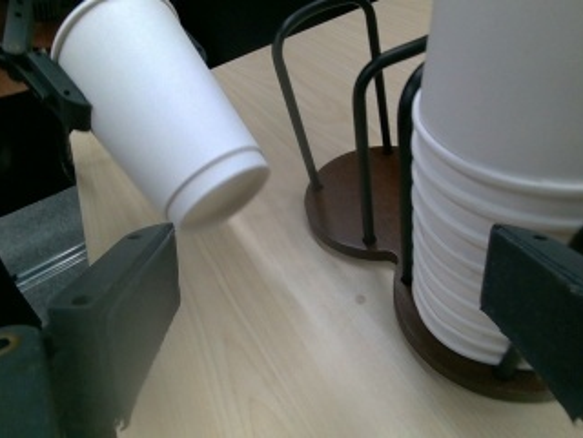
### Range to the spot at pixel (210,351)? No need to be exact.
231 mm

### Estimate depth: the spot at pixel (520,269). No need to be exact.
84 mm

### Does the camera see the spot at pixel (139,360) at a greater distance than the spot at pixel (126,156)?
No

